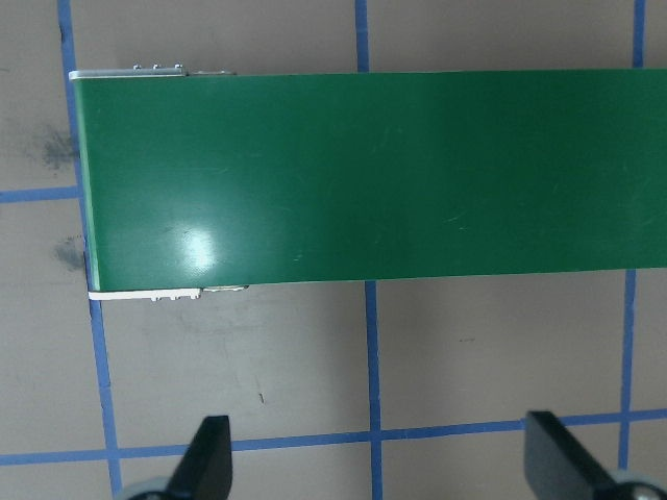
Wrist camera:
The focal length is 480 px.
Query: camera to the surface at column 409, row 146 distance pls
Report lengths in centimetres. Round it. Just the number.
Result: 35
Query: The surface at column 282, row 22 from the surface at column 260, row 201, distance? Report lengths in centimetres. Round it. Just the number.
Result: 16
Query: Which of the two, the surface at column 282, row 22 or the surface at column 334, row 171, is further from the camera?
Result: surface at column 282, row 22
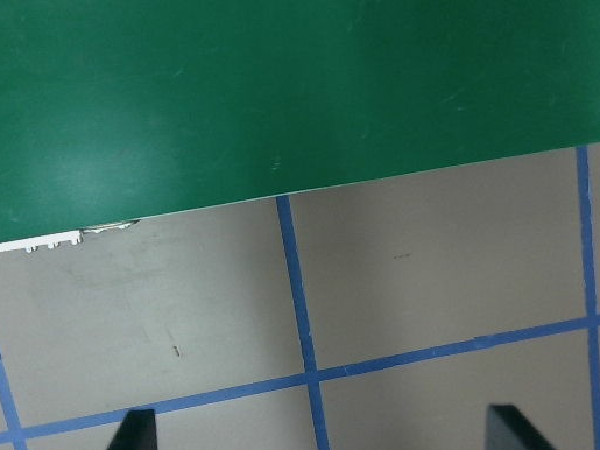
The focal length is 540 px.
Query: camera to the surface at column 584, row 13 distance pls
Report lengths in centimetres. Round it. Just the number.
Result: 35
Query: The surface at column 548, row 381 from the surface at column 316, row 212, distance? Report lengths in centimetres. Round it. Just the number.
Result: 25
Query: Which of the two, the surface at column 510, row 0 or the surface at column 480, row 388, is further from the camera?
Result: surface at column 480, row 388
